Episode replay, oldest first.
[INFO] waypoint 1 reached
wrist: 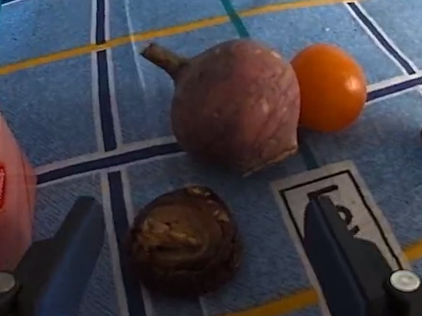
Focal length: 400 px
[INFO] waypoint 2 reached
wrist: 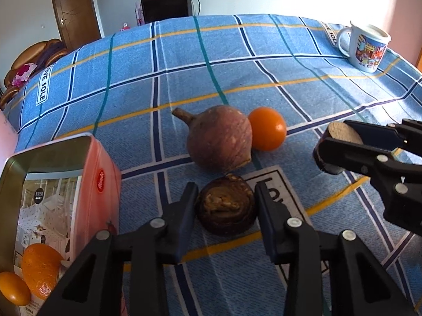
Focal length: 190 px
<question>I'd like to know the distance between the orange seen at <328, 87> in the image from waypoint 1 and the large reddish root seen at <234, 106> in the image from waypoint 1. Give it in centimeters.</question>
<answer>The orange seen at <328, 87> in the image from waypoint 1 and the large reddish root seen at <234, 106> in the image from waypoint 1 sit about 4.7 centimetres from each other.</answer>
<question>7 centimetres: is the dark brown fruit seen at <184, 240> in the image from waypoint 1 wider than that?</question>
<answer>No</answer>
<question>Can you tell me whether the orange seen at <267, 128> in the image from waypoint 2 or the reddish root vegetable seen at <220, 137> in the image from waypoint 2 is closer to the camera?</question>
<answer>Looking at the orange seen at <267, 128> in the image from waypoint 2 and the reddish root vegetable seen at <220, 137> in the image from waypoint 2, the camera sits closer to the reddish root vegetable.</answer>
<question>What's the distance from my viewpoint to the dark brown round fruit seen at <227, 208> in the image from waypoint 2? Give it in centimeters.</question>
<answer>Seen from the camera, the dark brown round fruit seen at <227, 208> in the image from waypoint 2 lies at a depth of 9.6 centimetres.</answer>
